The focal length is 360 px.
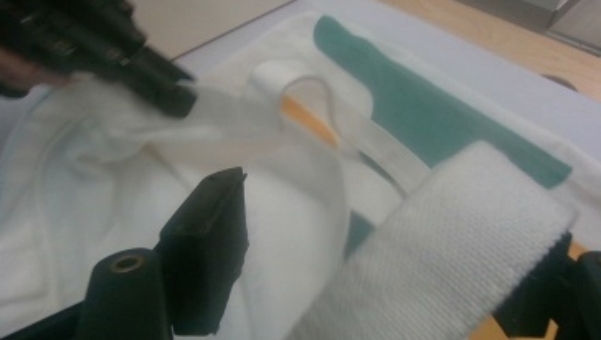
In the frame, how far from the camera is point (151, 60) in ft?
0.70

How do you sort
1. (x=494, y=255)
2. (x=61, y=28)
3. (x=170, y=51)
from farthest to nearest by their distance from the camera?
1. (x=170, y=51)
2. (x=61, y=28)
3. (x=494, y=255)

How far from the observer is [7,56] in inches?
8.30

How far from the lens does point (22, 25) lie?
0.18 metres

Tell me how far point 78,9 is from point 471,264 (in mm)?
233

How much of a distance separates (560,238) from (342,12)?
404 mm

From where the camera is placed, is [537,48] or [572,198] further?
[537,48]

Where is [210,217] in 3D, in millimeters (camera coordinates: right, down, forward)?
(-19, 10, 76)

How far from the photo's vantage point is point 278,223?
223 mm

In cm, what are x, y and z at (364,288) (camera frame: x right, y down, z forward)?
(1.3, 2.3, 7.0)

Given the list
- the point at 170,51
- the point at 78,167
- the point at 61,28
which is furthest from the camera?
the point at 170,51

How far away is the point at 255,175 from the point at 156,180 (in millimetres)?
75

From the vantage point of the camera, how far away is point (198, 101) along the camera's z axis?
0.22 meters

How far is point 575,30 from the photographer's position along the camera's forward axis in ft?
4.65

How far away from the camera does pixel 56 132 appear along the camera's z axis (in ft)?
0.76

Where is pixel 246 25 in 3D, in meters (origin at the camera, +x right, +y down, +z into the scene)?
(-0.061, -0.166, 0.416)

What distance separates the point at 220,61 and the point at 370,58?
0.17 meters

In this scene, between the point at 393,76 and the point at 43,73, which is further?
the point at 393,76

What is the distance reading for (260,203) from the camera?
0.23m

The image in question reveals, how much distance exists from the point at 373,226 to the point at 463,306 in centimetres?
16.1

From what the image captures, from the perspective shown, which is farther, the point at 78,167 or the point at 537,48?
the point at 537,48

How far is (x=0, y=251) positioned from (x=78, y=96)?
0.345 feet

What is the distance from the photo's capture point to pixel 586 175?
0.26m
